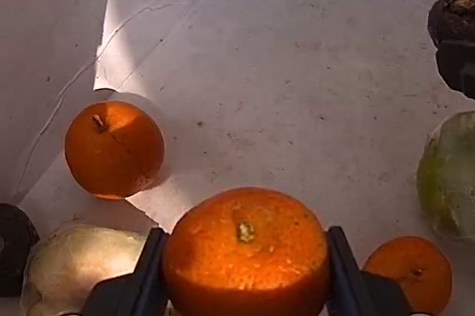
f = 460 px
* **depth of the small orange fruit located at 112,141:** 18.2 centimetres
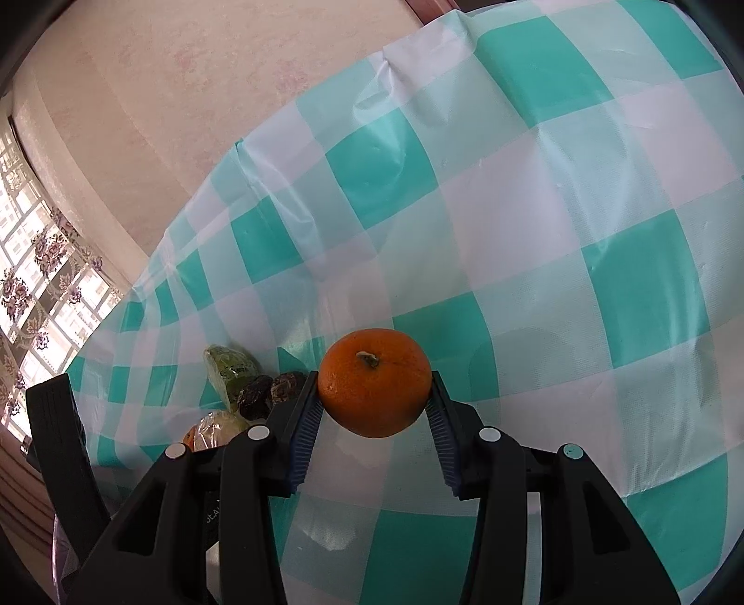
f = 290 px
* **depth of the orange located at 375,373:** 9.6 centimetres
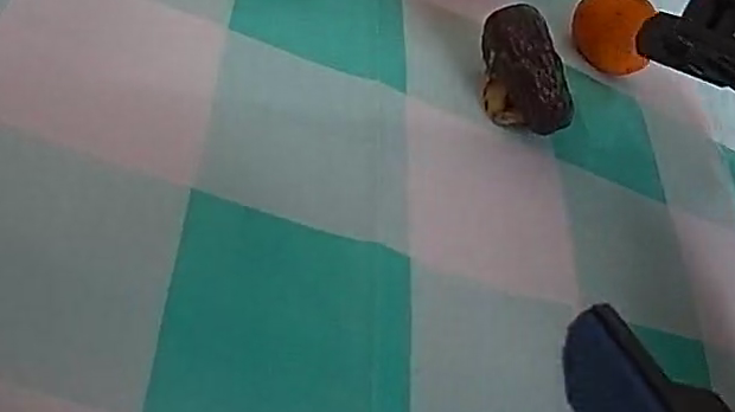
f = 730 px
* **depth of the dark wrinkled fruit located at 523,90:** 21.0 centimetres
